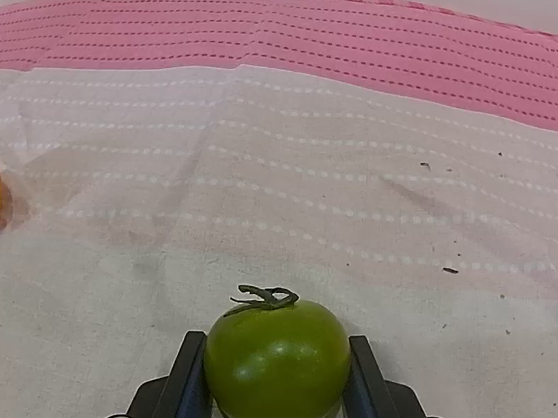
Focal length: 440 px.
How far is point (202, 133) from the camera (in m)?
0.196
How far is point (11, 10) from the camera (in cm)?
33.1
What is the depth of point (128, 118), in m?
0.206
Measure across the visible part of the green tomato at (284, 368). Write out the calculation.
True span ≈ 3.6 cm
Edges: (208, 334), (341, 393)
Span in the image = sqrt((341 - 208)^2 + (393 - 334)^2) = 145 px
